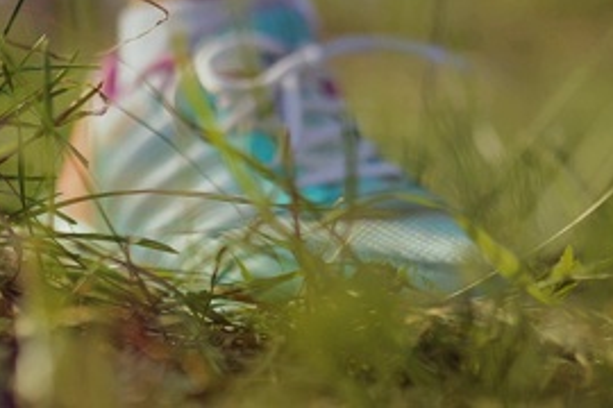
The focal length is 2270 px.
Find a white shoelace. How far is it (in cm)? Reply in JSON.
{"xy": [300, 98], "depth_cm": 115.6}
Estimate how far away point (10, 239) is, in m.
0.894
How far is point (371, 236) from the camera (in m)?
1.005
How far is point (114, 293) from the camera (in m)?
0.894
